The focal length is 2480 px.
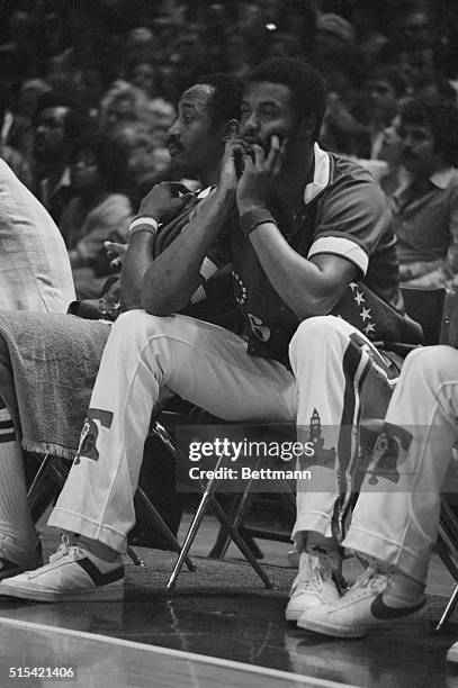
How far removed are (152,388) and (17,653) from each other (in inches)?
48.2

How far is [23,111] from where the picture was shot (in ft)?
41.8

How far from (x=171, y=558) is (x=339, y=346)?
2.28 meters

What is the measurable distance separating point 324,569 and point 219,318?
1391 millimetres

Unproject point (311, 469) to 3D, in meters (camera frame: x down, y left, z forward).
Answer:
(0.23, -0.15, 4.56)

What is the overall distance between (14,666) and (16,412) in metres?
1.67

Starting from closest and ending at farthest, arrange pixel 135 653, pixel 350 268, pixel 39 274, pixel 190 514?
pixel 135 653, pixel 350 268, pixel 39 274, pixel 190 514

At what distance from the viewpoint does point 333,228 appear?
5051mm

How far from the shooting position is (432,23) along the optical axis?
10.5 meters

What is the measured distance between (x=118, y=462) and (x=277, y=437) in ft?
1.89

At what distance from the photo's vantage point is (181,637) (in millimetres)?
4238

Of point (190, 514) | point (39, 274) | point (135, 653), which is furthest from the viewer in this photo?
point (190, 514)

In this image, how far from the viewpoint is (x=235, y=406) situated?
5.30 metres

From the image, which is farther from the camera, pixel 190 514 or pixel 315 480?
pixel 190 514

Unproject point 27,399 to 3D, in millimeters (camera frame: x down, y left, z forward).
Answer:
(118, 427, 5258)

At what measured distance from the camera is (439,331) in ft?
19.0

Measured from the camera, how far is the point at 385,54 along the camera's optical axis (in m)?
10.7

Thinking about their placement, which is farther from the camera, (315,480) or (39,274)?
(39,274)

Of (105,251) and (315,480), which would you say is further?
(105,251)

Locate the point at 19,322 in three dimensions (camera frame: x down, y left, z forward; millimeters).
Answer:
(-47, 452, 5359)

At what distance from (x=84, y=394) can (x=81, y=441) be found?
53 cm

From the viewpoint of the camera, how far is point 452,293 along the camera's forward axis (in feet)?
18.8

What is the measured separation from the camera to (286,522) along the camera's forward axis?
338 inches
